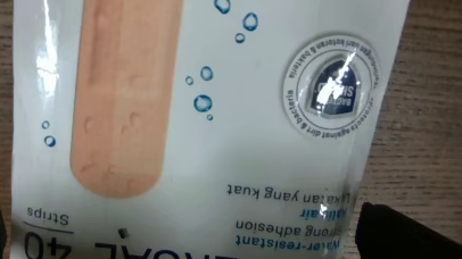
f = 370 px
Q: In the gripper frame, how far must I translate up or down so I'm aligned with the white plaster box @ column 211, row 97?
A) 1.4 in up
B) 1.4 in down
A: A
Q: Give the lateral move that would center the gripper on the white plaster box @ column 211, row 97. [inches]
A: 0.2 in right.
